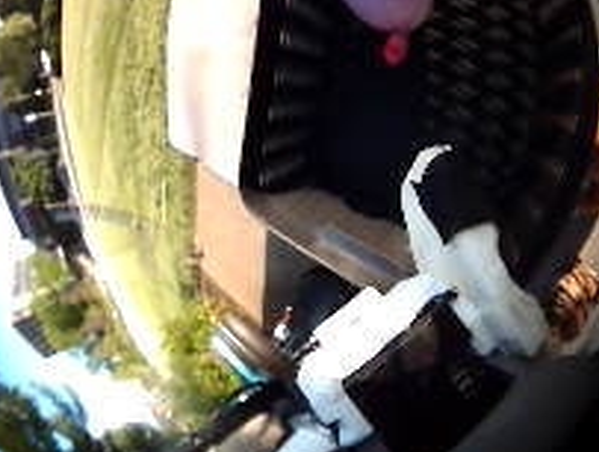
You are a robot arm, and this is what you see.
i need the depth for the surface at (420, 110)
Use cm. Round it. 23 centimetres
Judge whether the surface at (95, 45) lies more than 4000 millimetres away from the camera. no
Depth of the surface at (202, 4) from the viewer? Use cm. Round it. 28 centimetres
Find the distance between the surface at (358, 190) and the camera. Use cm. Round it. 32 centimetres
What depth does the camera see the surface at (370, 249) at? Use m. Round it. 0.25 metres
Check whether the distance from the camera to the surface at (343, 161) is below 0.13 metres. no
